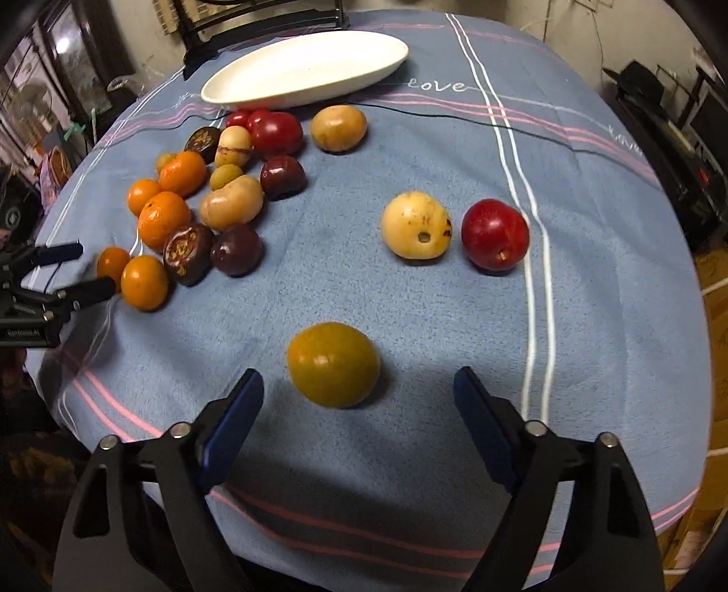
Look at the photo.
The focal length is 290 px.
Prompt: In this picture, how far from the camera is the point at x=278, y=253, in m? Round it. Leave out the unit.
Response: 0.17

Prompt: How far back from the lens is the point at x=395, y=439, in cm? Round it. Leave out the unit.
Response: 12

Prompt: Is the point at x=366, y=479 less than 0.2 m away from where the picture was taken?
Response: Yep

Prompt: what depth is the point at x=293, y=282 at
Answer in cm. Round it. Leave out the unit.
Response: 16

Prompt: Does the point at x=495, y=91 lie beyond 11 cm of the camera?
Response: Yep

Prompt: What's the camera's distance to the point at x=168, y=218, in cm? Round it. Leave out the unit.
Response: 16

